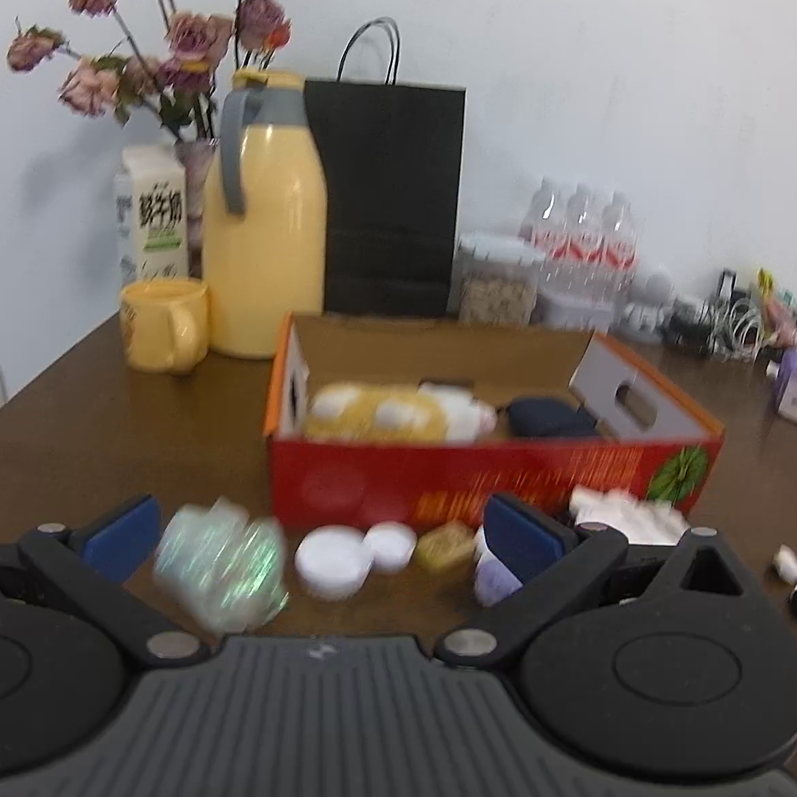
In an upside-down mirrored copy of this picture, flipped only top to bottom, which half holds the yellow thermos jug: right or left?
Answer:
left
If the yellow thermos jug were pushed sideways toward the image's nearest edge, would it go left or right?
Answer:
left
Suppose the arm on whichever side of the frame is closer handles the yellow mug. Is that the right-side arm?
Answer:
no
